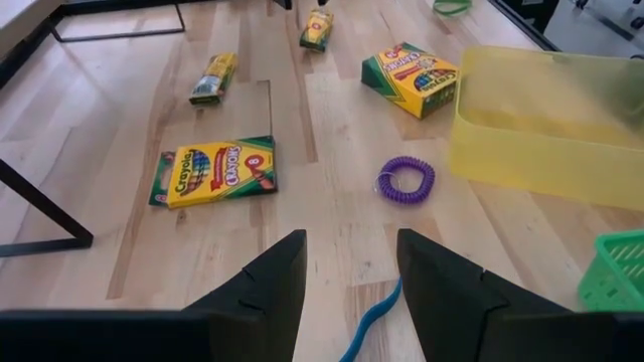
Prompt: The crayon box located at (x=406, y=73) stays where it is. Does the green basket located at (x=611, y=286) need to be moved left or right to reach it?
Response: Left.

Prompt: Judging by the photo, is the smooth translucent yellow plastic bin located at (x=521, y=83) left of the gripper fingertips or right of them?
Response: Right.

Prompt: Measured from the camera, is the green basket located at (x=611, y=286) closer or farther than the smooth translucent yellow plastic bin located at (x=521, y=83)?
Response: Closer.

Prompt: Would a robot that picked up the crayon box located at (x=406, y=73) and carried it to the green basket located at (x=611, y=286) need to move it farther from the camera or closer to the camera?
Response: Closer.

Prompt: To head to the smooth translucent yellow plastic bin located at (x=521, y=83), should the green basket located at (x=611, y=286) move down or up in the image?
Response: Up.

